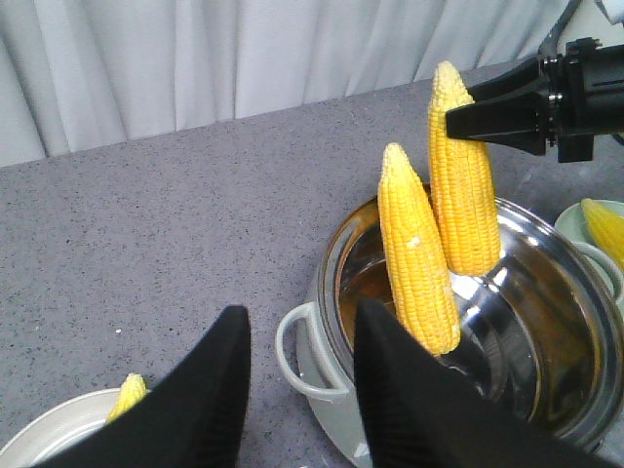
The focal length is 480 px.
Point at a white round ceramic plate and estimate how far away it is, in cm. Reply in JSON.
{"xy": [76, 418], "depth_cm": 38.5}
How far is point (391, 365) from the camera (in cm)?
8.9
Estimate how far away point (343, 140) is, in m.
0.68
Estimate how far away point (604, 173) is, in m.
0.70
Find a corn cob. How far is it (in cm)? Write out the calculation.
Position in the image: (425, 306)
Opposite edges: (388, 144), (436, 354)
Apparent span = √((436 − 388)² + (354 − 144)²) = 215 px
Actual span ≈ 17.9 cm
Depth = focal length × actual span ÷ apparent span = 480 × 17.9 ÷ 215 = 40.0 cm
